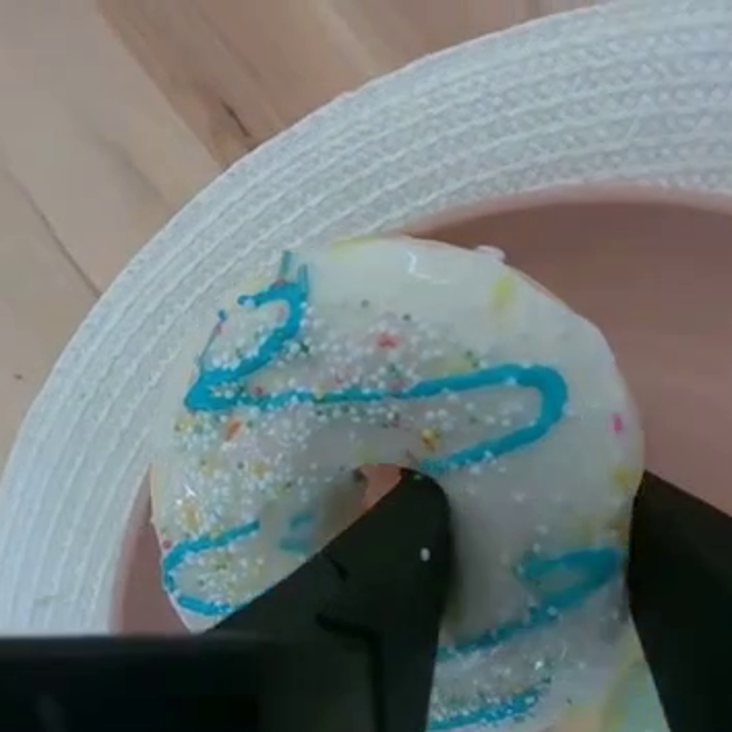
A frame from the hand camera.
Query: Operator check: the cream donut left or right of TCP?
Result: Left
Query: In the wrist camera's image, what's the vertical gap between the cream donut and the gripper's pointing direction?
Result: Up 1.5 cm
